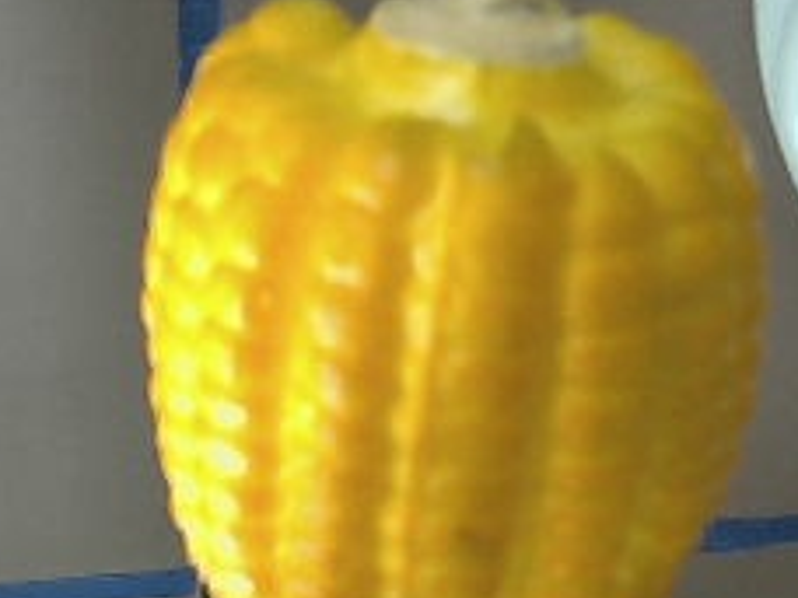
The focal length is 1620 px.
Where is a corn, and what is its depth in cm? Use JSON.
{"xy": [456, 295], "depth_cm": 11.6}
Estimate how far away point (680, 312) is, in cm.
12.1
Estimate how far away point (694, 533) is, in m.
0.134
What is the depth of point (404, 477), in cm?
12.0
